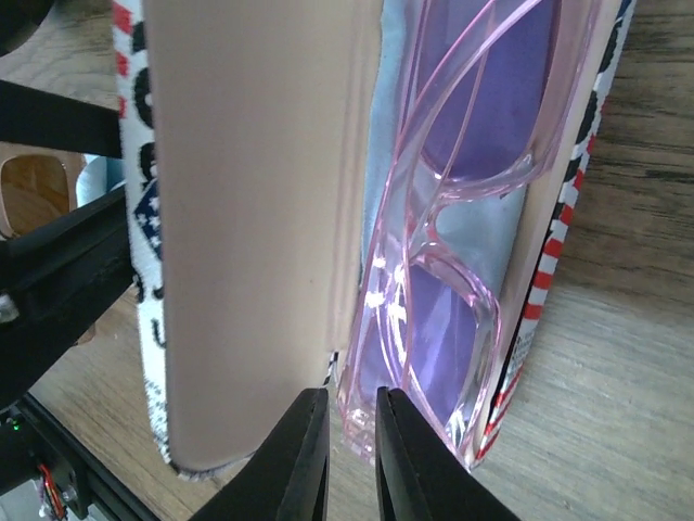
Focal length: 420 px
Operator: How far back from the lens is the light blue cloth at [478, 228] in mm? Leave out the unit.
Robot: 104
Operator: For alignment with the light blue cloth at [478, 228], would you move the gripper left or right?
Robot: right
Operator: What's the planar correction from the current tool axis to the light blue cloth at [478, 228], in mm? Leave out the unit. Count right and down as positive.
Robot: [31, -35]
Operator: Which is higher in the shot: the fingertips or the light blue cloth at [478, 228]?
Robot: the light blue cloth at [478, 228]
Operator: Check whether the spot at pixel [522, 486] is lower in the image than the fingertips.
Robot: yes
